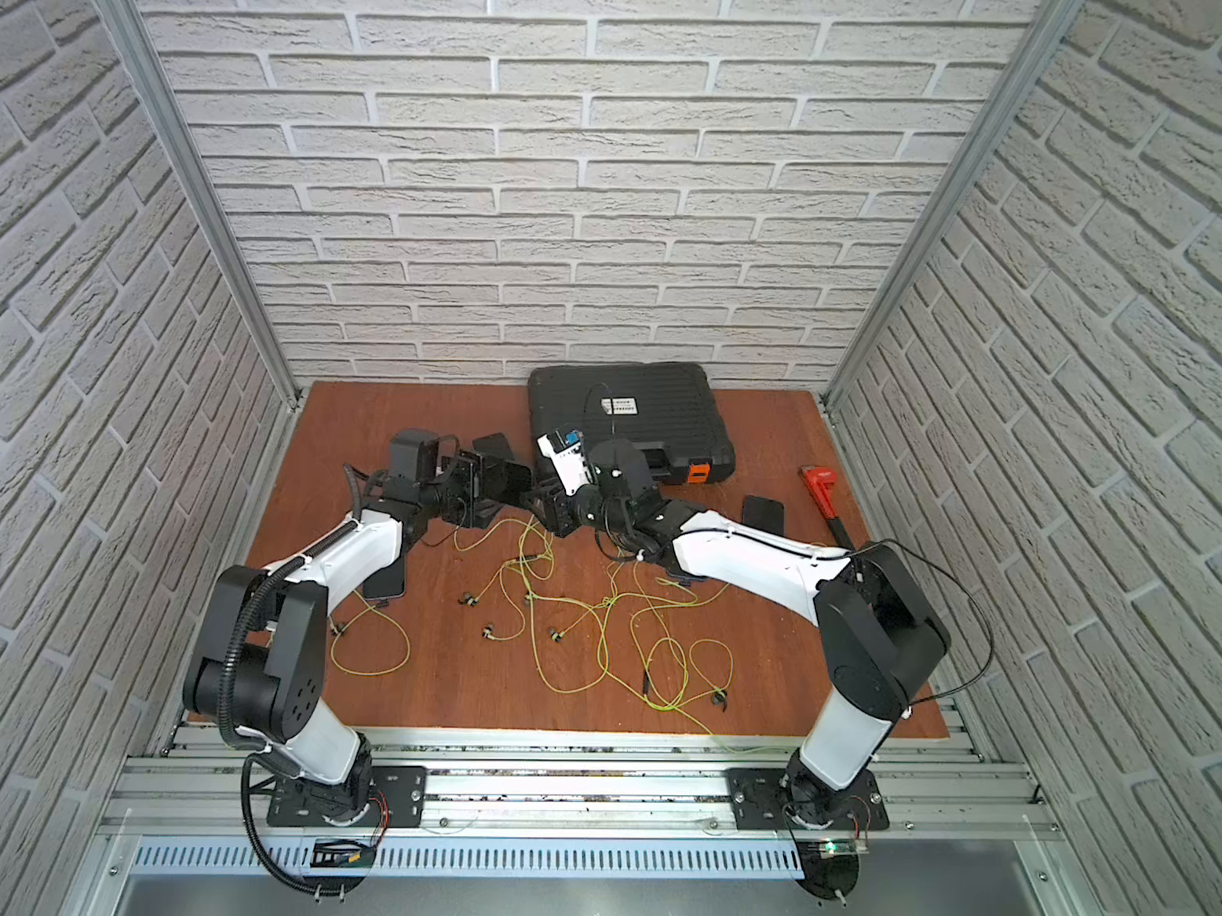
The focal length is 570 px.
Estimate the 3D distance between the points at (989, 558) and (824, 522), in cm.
24.3
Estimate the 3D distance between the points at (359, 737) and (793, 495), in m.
0.841
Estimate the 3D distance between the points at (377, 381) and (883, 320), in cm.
101.8
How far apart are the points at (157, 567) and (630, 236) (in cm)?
91.7
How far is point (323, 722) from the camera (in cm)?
58.0
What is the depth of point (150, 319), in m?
0.801
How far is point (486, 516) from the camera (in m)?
0.838
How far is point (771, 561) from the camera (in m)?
0.547
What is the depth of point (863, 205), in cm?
94.8
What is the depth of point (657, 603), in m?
0.936
